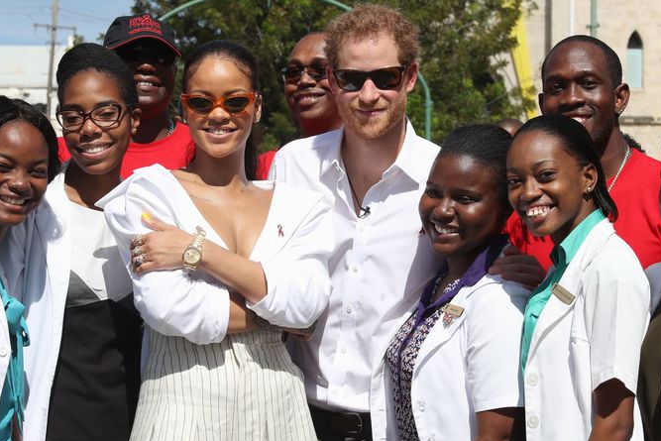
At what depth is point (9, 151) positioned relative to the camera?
3689mm

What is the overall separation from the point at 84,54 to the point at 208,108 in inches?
30.6

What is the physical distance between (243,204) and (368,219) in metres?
0.59

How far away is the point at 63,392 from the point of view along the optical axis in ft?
12.8

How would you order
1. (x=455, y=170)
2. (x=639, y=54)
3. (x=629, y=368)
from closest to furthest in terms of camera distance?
(x=629, y=368) → (x=455, y=170) → (x=639, y=54)

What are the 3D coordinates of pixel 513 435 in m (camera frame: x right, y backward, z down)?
(0.60, -3.53, 0.70)

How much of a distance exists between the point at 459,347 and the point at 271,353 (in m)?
0.66

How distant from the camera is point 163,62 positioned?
5.61m

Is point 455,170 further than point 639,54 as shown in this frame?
No

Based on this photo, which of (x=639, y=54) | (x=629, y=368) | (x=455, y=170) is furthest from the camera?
(x=639, y=54)

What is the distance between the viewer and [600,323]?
3308 mm

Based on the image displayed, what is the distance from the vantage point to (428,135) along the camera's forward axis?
71.6 feet

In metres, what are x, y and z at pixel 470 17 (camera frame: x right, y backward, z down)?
(3.30, -25.14, -4.80)

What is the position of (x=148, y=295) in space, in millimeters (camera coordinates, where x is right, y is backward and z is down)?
(-606, -3537, 250)

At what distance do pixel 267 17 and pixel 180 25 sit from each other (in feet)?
7.68

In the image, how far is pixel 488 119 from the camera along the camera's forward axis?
2634 centimetres

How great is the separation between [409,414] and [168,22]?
853 inches

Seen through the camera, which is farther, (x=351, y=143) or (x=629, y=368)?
(x=351, y=143)

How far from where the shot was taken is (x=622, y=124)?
42059mm

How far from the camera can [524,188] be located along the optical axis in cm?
360

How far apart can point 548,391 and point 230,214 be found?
1309 mm

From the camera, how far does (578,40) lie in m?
4.73

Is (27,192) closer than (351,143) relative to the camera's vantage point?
Yes
